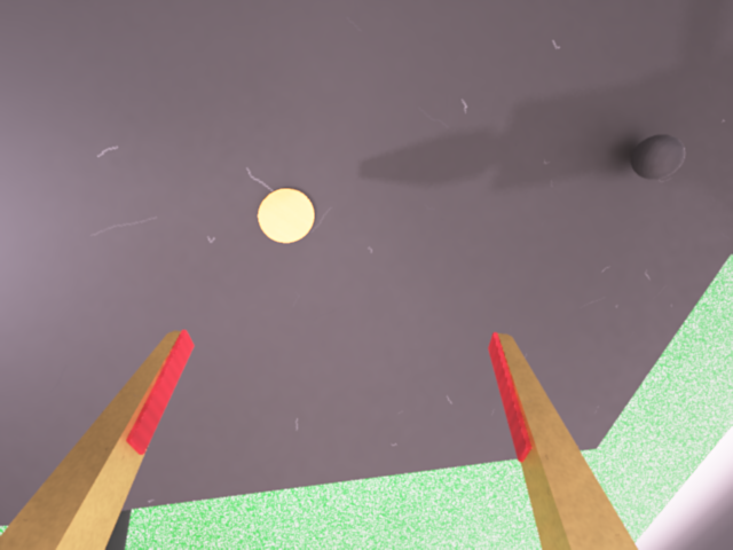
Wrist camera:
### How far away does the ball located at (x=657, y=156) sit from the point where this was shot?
21.1 cm

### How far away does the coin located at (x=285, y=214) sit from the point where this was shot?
16.6 cm

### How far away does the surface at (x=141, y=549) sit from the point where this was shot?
136.4 cm

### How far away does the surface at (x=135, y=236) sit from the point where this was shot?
14.9 cm

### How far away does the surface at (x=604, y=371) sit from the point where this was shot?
33.6 cm

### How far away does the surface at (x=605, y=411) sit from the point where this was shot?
37.2 cm

